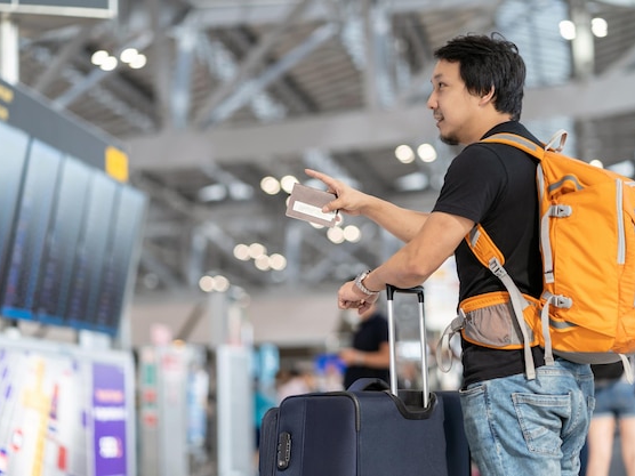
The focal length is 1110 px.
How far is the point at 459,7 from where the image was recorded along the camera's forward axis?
1641 centimetres

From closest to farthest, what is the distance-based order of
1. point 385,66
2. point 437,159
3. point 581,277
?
point 581,277 < point 385,66 < point 437,159

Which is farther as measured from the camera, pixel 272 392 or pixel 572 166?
pixel 272 392

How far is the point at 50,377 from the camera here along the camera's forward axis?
21.1 feet

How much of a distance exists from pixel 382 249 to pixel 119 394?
22.3 meters

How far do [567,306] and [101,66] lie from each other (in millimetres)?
15446

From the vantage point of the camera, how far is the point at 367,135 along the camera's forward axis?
50.6ft

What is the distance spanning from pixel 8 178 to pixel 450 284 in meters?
16.6

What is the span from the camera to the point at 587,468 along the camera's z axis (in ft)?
19.5

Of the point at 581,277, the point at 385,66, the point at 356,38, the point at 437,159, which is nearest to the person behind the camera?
the point at 581,277

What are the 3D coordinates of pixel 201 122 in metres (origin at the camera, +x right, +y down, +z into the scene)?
(-1.69, -1.68, 16.16)

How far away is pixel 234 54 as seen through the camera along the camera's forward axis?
61.0 feet

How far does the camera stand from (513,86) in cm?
297

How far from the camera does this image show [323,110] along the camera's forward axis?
21815 millimetres

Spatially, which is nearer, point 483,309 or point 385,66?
point 483,309

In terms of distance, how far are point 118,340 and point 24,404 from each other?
266 centimetres

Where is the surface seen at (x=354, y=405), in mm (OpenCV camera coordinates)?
(95, 429, 2833)

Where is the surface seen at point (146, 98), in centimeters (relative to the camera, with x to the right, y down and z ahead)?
(-323, -263, 2089)

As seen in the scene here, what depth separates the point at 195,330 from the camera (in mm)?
24395

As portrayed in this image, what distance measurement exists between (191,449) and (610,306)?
12164mm

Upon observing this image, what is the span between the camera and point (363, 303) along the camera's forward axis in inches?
122

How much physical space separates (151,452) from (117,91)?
895 cm

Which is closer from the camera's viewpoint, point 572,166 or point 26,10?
point 572,166
